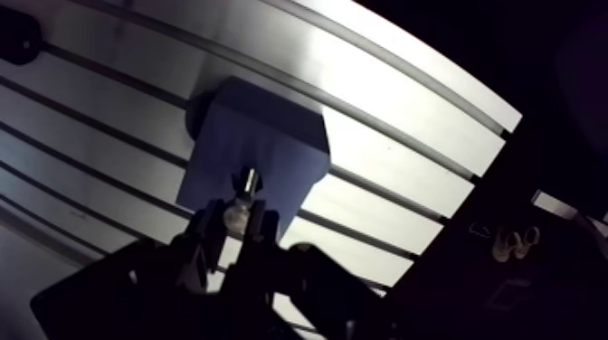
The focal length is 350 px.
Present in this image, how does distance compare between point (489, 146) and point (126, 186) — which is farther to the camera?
point (126, 186)

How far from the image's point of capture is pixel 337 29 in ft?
0.763

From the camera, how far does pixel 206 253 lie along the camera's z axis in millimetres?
144

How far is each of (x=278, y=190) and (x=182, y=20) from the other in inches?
5.58

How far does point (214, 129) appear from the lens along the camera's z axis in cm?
19.0

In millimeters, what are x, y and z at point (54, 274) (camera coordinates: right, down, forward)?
(-302, 117, 337)

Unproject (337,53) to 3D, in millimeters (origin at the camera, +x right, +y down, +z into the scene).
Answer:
(27, -89, 235)

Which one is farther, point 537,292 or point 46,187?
point 537,292

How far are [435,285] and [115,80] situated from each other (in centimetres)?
181.8

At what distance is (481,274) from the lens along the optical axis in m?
1.687

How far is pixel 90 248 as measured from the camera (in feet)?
1.094

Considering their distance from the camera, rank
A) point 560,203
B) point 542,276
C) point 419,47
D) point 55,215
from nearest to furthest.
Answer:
point 419,47, point 55,215, point 560,203, point 542,276

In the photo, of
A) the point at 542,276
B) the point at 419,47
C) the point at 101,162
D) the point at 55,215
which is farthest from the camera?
the point at 542,276

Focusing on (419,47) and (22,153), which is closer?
(419,47)

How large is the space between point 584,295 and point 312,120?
7.719 ft

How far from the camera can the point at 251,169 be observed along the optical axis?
7.84 inches

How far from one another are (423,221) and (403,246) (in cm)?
3.3

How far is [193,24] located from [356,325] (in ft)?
0.726

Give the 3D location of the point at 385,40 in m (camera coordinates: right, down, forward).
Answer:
(0.061, -0.100, 0.230)

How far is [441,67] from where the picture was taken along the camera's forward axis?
23.8cm

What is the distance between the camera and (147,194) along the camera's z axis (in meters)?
0.302

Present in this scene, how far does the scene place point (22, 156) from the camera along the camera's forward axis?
274mm

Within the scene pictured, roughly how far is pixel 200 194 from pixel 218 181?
16 millimetres
